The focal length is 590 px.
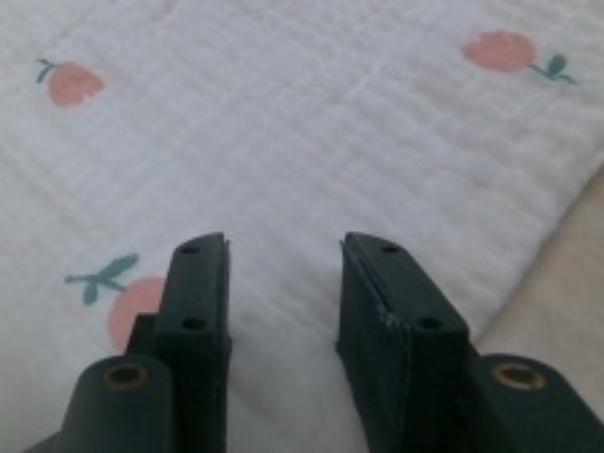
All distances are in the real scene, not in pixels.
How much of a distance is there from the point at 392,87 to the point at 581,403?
0.262 ft

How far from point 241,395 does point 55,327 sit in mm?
40

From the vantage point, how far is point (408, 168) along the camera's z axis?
0.112 metres

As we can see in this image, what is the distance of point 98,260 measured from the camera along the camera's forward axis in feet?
0.376

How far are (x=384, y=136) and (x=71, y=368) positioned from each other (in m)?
0.074

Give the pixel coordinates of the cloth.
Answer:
(230, 101)

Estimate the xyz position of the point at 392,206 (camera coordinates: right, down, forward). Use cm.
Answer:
(1.6, -0.3, 10.7)

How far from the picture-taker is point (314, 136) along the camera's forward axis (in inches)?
4.88

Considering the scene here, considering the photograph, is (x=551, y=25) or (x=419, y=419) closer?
(x=419, y=419)

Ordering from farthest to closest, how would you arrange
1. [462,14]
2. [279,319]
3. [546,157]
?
[462,14], [546,157], [279,319]

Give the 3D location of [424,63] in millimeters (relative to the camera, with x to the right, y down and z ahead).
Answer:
(27, -37, 138)

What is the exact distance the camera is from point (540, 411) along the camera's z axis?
6.4 centimetres

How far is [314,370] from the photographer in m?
0.092

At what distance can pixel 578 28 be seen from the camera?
0.473 feet

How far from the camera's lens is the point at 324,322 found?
0.316ft

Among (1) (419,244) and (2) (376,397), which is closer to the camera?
(2) (376,397)

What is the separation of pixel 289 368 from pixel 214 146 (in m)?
0.057

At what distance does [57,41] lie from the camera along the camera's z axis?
0.169m
